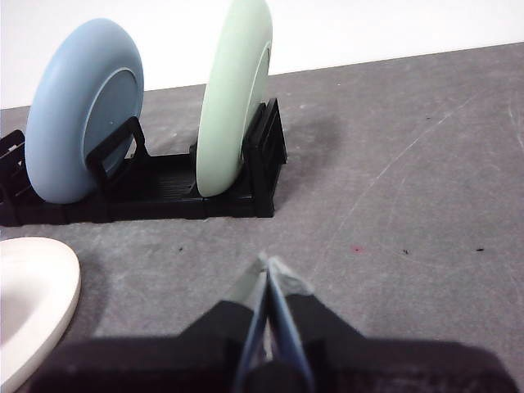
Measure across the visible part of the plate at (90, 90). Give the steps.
Real span ≈ 17.8 cm
Edge pixels: (33, 187), (127, 34)
Span in pixels = √((127 - 33)² + (187 - 34)²) = 180 px
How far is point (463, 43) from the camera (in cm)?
66.8
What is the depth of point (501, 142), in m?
0.395
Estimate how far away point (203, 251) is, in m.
0.334
